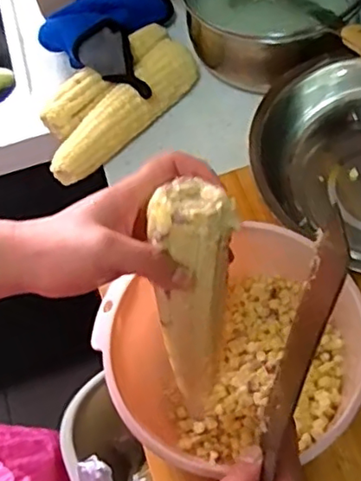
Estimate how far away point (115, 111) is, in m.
0.619
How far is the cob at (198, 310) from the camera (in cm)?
42.2
